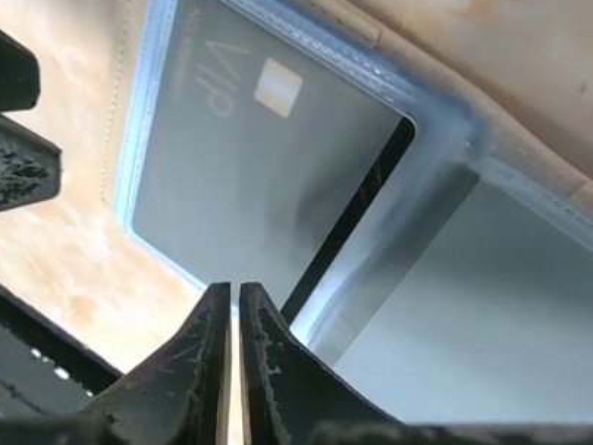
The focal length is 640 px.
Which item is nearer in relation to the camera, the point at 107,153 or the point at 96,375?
the point at 107,153

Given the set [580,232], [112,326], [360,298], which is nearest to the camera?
[580,232]

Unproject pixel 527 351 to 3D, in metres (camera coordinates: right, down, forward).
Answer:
(0.047, 0.026, 0.132)

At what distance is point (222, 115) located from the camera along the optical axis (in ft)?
0.46

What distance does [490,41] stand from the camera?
10.9 centimetres

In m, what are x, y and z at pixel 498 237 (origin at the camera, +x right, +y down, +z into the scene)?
(0.037, 0.003, 0.121)

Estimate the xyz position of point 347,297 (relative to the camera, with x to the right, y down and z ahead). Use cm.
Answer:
(1.2, 1.8, 15.2)

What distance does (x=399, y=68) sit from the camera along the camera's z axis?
11.6 centimetres

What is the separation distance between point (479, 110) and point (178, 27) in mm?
65

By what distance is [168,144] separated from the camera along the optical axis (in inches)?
6.12

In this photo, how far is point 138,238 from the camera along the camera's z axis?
185 millimetres

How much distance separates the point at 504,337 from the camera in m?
0.13

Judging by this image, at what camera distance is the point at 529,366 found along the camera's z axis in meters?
0.13

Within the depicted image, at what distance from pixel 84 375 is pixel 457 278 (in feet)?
0.78

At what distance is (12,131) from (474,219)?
0.289 ft

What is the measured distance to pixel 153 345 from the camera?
0.806 ft

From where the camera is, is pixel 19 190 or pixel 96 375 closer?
pixel 19 190

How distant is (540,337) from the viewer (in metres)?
0.13

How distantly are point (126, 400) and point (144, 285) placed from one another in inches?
5.77

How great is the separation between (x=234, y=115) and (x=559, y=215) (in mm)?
68

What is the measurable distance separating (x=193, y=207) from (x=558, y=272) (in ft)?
0.29

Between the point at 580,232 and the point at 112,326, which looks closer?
the point at 580,232

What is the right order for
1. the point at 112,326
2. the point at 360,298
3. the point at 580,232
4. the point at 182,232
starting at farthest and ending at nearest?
the point at 112,326 → the point at 182,232 → the point at 360,298 → the point at 580,232
